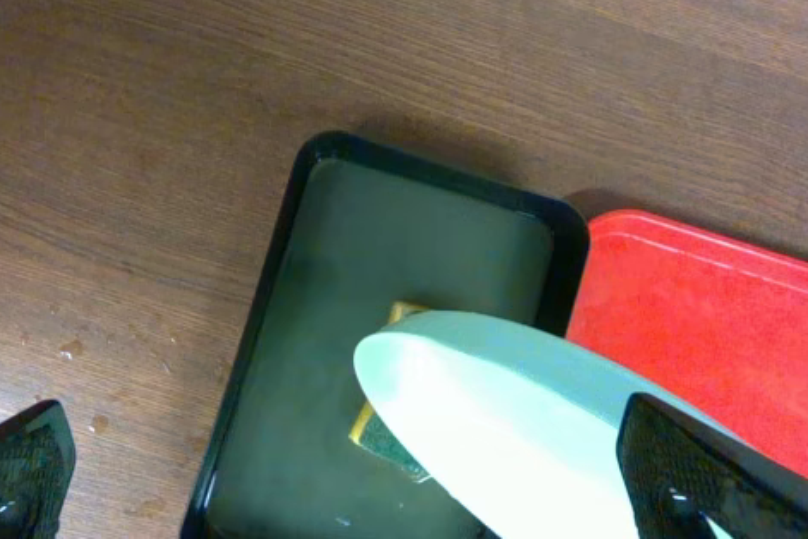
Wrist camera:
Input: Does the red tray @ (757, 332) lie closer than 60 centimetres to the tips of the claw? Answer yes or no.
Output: yes
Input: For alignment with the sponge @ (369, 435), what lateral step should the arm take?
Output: 13 millimetres right
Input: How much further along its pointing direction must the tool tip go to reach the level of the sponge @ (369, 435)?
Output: 181 millimetres
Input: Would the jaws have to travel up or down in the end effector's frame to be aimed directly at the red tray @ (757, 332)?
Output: down
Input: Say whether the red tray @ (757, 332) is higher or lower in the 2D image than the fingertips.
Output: higher
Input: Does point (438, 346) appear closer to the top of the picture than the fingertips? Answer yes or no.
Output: yes
